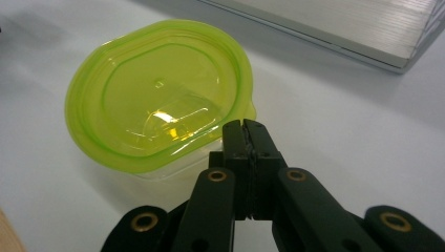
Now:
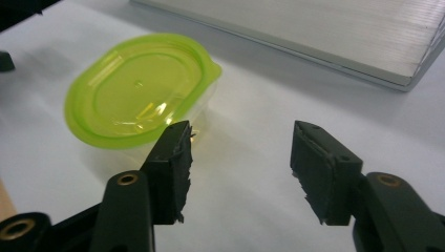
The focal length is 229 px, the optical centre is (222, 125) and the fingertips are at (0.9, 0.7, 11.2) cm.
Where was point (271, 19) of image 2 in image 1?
out of view
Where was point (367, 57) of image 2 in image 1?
[366, 38]
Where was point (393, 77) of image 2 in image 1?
[390, 58]
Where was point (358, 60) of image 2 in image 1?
[357, 41]
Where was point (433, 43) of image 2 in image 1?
[428, 28]
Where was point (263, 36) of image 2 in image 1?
[262, 13]
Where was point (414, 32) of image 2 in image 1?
[409, 16]
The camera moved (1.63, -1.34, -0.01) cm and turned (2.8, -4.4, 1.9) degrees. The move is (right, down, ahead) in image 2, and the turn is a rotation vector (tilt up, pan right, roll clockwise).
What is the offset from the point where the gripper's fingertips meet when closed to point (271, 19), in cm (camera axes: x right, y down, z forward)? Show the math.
Same point in image 1: out of view, so can't triangulate
Estimated depth ≈ 24.8 cm
Right of the camera ≈ 5.4 cm
Down from the camera ≈ -11.6 cm
Offset = (right, down, depth) - fingertips = (5.4, -11.6, 24.8) - (0.9, 0.7, 11.2) = (4.5, -12.3, 13.6) cm
Between the fingers? no
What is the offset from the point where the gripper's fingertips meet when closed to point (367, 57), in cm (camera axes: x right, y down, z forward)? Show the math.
Same point in image 1: (366, 38)
Lens distortion: small
With the camera's turn undone = (366, 38) rotated by (-2.8, 4.4, -1.9) degrees = (386, 41)
Parallax in x = 386 - 367 = 19 px
Pixels from centre = 386 - 222 = 164 px
Depth = (focal length * move right - pixels from centre * move ahead) / parallax = (229 * 1.63 - 164 * (-0.01)) / 19 = (373.27 - (-1.64)) / 19 = 374.91 / 19 = 19.7 cm
Right of the camera ≈ 12.7 cm
Down from the camera ≈ -6.0 cm
Offset = (right, down, depth) - fingertips = (12.7, -6.0, 19.7) - (0.9, 0.7, 11.2) = (11.8, -6.7, 8.5) cm
Between the fingers? no
